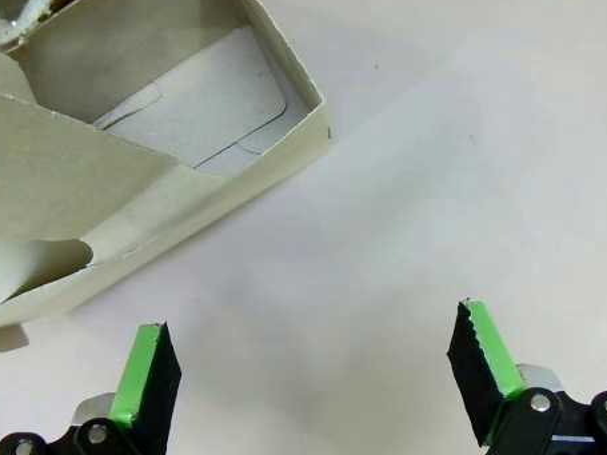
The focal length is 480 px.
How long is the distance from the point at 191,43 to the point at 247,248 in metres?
0.109

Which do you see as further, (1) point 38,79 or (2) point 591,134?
(2) point 591,134

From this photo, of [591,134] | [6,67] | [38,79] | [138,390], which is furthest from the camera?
[591,134]

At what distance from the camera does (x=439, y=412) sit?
0.230 meters

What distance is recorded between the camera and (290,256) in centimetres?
23.9

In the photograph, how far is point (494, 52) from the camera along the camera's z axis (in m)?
0.228

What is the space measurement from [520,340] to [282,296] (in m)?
0.124

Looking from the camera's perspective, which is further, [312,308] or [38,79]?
[312,308]

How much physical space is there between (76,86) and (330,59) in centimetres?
12.7

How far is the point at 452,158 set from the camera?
0.230 metres

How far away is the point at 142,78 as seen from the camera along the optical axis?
234mm

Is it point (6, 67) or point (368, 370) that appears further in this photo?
point (368, 370)

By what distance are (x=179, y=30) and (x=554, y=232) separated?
0.690 feet

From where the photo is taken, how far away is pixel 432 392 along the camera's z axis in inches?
9.09

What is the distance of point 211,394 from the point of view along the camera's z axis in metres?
0.243

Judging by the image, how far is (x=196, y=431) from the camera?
243 millimetres

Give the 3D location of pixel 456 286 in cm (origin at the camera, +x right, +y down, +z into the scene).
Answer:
(7.6, 2.9, 23.0)

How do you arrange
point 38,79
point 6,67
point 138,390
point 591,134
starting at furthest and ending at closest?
point 591,134 > point 38,79 > point 6,67 > point 138,390

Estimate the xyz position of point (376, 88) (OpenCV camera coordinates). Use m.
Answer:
(0.037, -0.069, 0.234)

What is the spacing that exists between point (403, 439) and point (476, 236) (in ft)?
0.362

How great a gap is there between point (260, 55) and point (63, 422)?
0.242 meters

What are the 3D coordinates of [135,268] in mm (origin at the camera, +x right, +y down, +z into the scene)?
(-85, 22, 236)

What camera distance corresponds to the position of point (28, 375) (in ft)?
0.836
